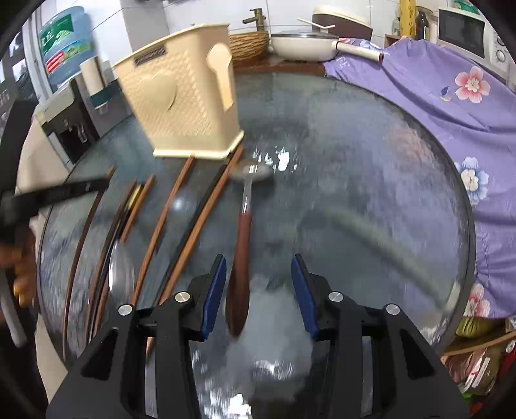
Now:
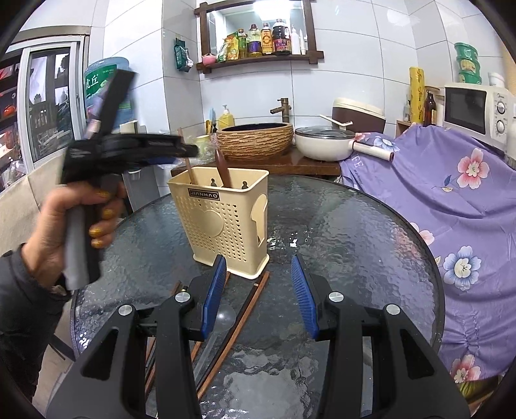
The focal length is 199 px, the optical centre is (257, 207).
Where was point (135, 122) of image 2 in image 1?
[96, 57]
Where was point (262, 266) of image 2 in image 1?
[235, 143]
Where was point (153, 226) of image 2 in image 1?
[117, 142]
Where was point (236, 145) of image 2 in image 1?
hidden
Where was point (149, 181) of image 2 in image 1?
[117, 110]
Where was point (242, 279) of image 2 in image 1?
[209, 163]
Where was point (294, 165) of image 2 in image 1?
[272, 66]
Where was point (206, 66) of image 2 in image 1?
out of view
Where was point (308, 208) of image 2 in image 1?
[289, 93]
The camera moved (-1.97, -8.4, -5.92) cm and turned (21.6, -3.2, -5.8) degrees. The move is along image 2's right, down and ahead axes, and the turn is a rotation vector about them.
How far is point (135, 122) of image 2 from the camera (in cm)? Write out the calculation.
In image 1: (96, 57)
Lens distortion: too large to triangulate
Estimated depth ~ 68.7 cm
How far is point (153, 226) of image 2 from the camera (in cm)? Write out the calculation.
In image 1: (117, 142)
Lens distortion: too large to triangulate
Estimated depth ~ 46.2 cm
